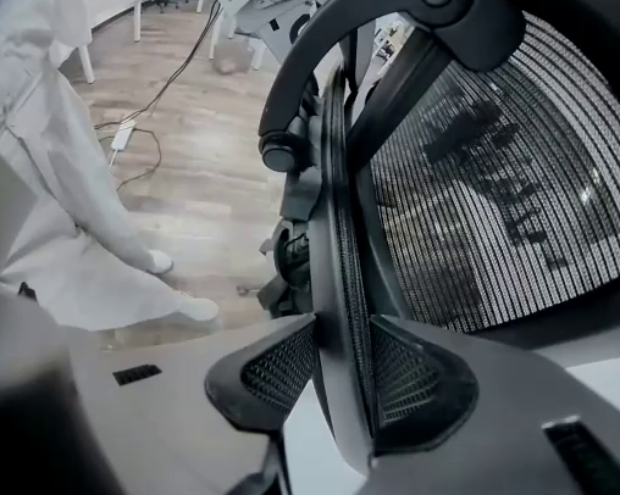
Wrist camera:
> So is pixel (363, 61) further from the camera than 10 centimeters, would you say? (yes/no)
Yes
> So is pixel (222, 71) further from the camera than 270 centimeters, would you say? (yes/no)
No
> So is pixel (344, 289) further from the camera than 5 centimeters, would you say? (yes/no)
Yes
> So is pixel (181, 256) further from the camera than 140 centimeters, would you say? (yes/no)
No
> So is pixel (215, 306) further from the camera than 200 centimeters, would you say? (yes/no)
No
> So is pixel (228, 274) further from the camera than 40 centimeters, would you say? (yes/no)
Yes
